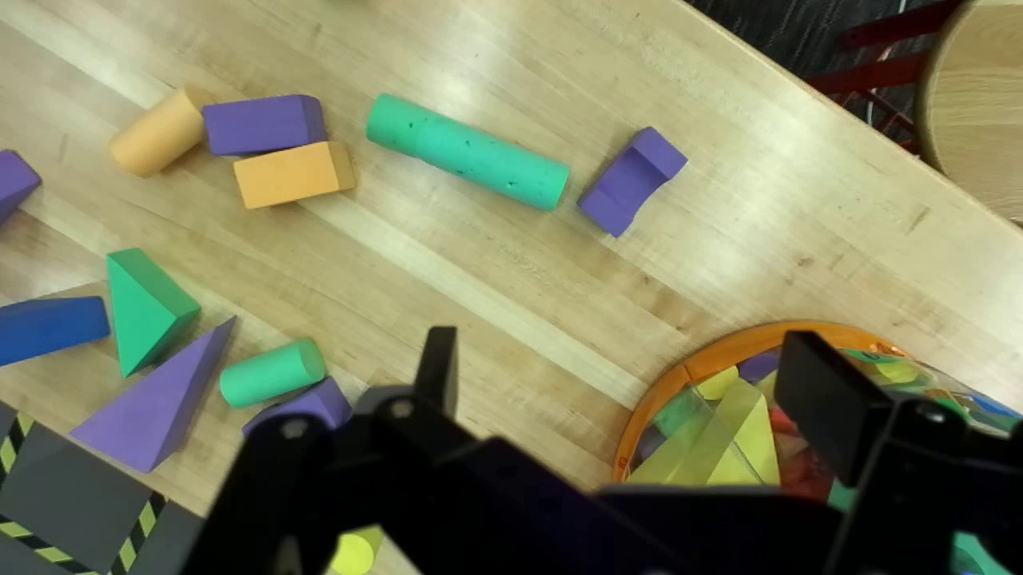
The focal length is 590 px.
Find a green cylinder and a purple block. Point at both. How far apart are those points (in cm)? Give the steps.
Green cylinder: pixel (406, 128), depth ≈ 44.2 cm
Purple block: pixel (268, 124), depth ≈ 44.2 cm
Offset in the image plane ≈ 10.4 cm
Depth offset = 44.2 − 44.2 = 0.0 cm
Straight-line distance = √(offset in the image plane² + depth offset²) = √(10.4² + 0.0²) = 10.4 cm
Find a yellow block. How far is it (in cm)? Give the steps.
Pixel: (292, 174)
Edge pixels: (239, 185), (350, 162)
Span in pixels = √((350 − 239)² + (185 − 162)²) = 113 px
Actual span ≈ 8.6 cm
Distance = focal length × actual span ÷ span in pixels = 590 × 8.6 ÷ 113 = 44.9 cm
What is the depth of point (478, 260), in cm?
48.5
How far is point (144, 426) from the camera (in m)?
0.48
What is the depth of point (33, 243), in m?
0.50
